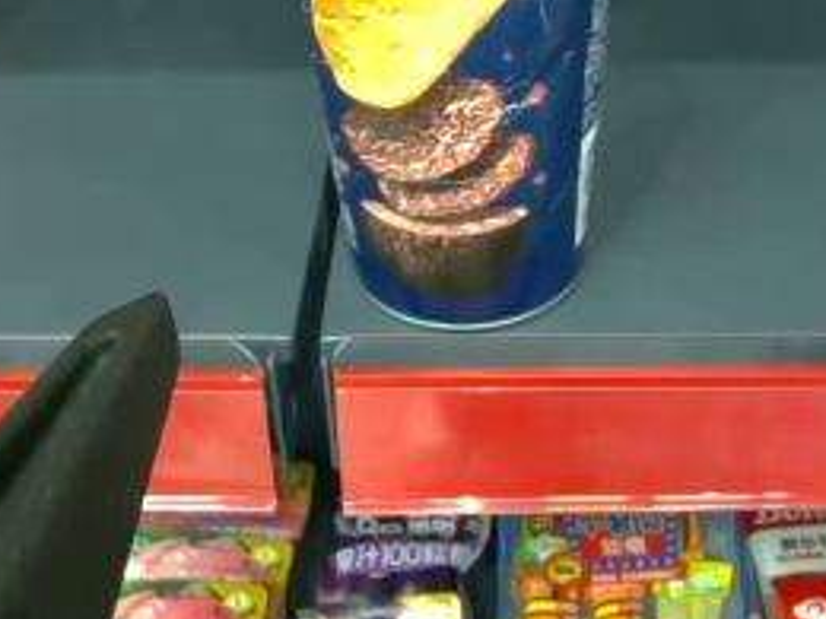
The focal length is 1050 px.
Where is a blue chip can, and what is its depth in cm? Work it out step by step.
Location: (446, 49)
Edges: (316, 60), (602, 60)
Size in the image = 602 - 316 = 286 px
Actual size ≈ 6.5 cm
Depth = focal length × actual size / size in the image = 1050 × 6.5 / 286 = 23.9 cm
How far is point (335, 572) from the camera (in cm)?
67.8
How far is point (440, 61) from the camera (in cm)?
22.3
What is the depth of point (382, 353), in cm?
27.4
